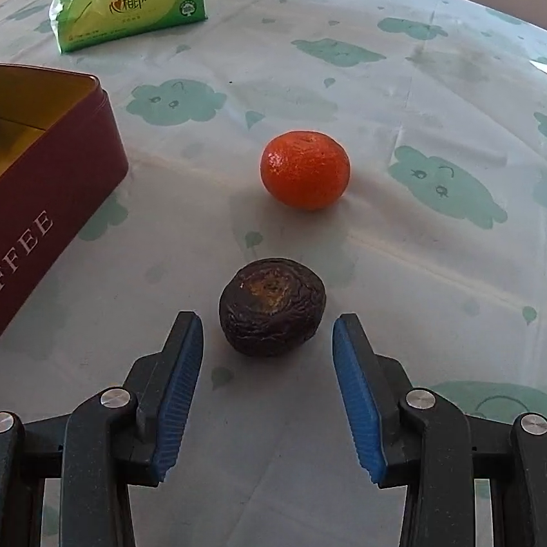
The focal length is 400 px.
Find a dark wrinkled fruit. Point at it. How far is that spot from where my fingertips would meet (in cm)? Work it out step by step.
Where the fingertips would meet: at (268, 329), depth ~ 12.9 cm
Dark wrinkled fruit: at (272, 305), depth ~ 12.2 cm
Ahead = object depth - fingertip depth = 12.2 - 12.9 = -0.7 cm
Right of the fingertips ~ 0.1 cm
Down from the fingertips ~ -1.0 cm
Total distance = sqrt(ahead**2 + right**2 + down**2) = sqrt((-0.7)**2 + 0.1**2 + (-1.0)**2) = 1.2 cm
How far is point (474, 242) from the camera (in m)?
0.162
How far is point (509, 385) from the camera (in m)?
0.119
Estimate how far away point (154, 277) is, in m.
0.154
